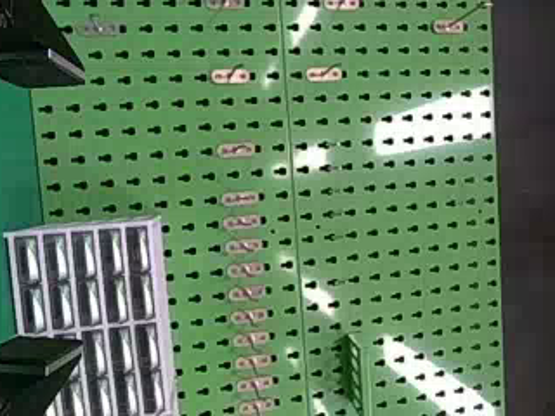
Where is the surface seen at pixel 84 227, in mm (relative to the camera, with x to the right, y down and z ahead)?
(-306, 31, 574)

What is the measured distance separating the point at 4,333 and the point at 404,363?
2.613 ft

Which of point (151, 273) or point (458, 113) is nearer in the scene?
point (151, 273)

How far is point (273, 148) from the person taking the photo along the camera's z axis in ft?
2.61

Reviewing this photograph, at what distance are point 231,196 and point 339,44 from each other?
400 millimetres

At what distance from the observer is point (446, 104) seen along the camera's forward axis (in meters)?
0.87

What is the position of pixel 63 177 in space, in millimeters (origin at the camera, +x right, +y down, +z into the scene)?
(-413, -59, 696)

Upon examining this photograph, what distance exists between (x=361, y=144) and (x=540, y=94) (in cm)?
53.0

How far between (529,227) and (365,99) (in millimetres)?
577

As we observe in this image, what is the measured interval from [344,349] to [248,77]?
24.35 inches

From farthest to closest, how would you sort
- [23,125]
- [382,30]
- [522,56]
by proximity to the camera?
1. [522,56]
2. [382,30]
3. [23,125]

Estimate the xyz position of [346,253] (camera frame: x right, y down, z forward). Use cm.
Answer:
(14.9, 10.1, 83.0)

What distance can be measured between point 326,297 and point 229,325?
0.22 metres

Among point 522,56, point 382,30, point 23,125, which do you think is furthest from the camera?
point 522,56

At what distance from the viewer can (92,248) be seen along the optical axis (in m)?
0.57

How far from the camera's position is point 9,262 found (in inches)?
21.68

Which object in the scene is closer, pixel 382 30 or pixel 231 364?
pixel 231 364

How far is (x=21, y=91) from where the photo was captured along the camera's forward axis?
0.64 meters

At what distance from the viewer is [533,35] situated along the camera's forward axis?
3.212ft

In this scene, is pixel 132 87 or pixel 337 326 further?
pixel 337 326

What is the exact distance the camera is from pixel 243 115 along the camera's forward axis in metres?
0.77

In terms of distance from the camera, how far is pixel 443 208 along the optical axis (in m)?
0.88

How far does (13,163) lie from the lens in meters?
0.59
